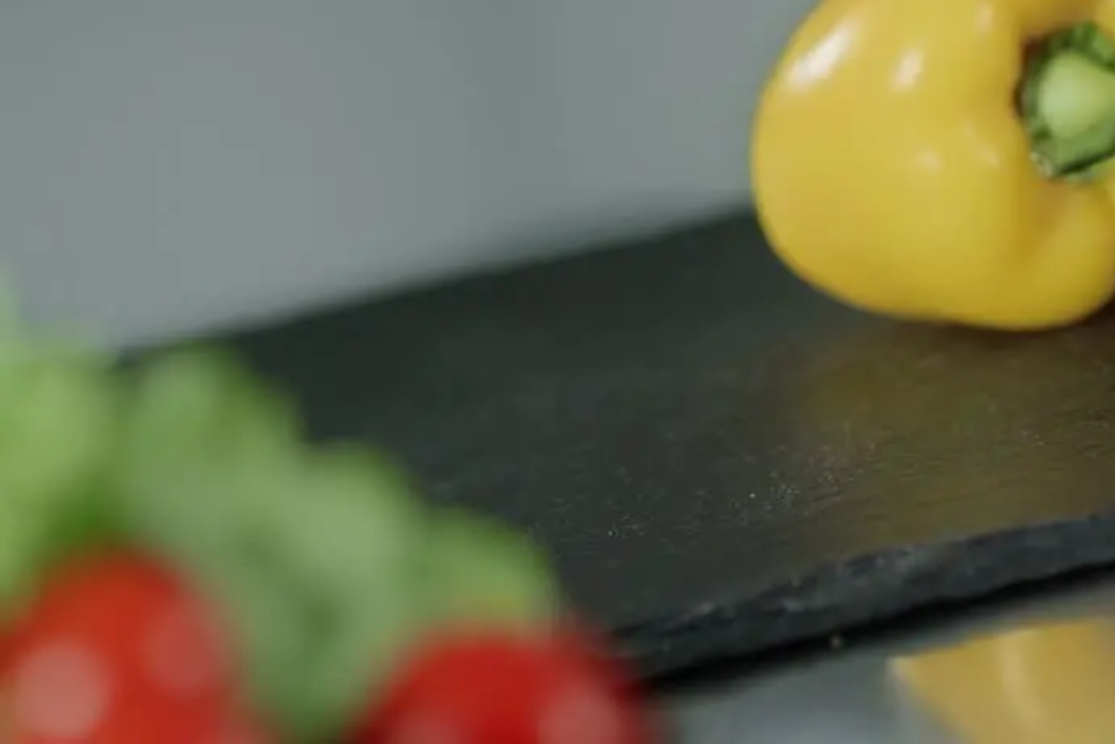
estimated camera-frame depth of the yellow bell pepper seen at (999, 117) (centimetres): 75
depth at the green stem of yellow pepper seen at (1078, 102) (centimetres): 76
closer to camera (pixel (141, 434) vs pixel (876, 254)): pixel (141, 434)
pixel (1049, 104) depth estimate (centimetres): 76
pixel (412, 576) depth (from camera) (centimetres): 45
